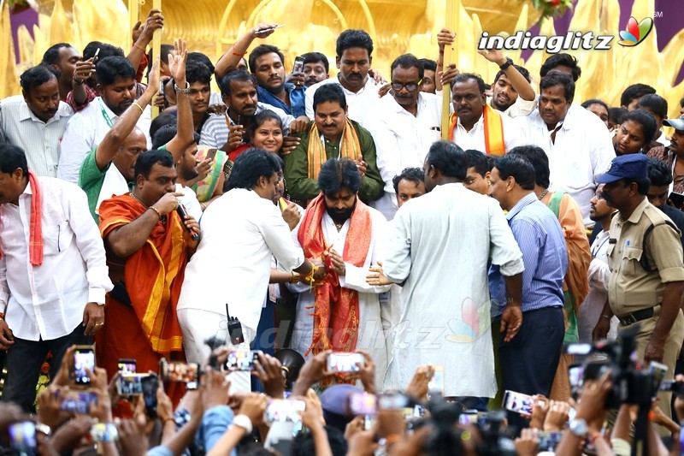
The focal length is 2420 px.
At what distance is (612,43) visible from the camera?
26.0m

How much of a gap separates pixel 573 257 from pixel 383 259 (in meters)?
1.56

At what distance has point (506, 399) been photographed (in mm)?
10617

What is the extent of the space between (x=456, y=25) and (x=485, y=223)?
3867mm

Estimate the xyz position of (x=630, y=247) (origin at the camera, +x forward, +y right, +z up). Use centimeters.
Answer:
(1424, 169, -12)

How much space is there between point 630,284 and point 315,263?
6.49 ft

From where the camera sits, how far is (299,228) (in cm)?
1535

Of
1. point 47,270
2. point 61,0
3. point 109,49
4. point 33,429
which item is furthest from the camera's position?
point 61,0

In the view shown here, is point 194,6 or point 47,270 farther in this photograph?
point 194,6

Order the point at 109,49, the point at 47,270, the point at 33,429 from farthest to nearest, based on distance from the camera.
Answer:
the point at 109,49 > the point at 47,270 > the point at 33,429

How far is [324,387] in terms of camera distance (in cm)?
1477

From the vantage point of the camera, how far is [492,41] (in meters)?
18.5

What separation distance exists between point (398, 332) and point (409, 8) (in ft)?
45.1

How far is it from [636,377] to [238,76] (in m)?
8.69

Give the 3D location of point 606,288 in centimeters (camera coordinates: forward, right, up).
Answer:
(1523, 166, -38)

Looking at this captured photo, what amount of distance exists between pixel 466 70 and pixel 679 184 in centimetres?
805

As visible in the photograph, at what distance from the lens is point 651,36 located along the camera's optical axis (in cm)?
2650

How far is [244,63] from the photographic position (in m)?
19.2

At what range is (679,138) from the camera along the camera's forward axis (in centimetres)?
1656

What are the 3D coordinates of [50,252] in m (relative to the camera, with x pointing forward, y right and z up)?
(13.19, -1.59, -0.13)

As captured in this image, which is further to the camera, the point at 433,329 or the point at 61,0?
the point at 61,0

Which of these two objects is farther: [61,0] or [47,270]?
[61,0]

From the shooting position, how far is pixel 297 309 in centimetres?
1540
